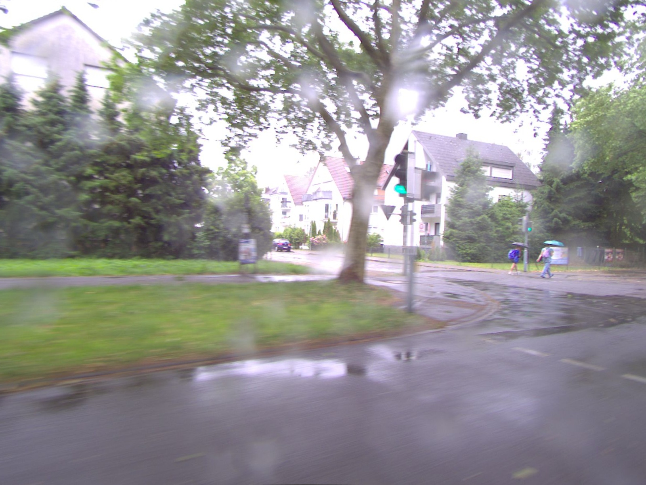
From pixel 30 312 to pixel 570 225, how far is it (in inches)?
1552

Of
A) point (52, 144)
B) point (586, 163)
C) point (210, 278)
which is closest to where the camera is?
point (210, 278)

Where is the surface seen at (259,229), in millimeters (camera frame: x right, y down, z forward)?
(-3681, -707, 23002)

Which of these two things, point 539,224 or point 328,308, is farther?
point 539,224

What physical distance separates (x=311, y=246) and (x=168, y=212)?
1049 inches

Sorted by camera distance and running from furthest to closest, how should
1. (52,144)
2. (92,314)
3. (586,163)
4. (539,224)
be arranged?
(539,224), (586,163), (52,144), (92,314)

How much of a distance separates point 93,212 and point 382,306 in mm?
19181

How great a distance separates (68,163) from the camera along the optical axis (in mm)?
20145

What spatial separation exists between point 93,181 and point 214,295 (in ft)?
51.0

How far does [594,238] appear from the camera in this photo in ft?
123

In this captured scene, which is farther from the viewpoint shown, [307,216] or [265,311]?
[307,216]

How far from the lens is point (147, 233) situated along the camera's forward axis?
2159cm

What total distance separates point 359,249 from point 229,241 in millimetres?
13162

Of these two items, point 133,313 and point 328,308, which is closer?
point 133,313

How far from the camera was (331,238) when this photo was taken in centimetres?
4846

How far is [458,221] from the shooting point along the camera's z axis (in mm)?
32867

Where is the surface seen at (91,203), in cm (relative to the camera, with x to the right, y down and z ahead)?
(-1253, -202, 2109)

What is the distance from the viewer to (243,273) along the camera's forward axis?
13.5 meters

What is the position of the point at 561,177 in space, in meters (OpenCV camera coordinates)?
(22.15, -5.80, 37.83)

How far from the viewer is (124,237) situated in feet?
69.1

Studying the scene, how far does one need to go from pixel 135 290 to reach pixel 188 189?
15.9 m

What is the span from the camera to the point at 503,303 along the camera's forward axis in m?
10.2

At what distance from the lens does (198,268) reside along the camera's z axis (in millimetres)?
13519
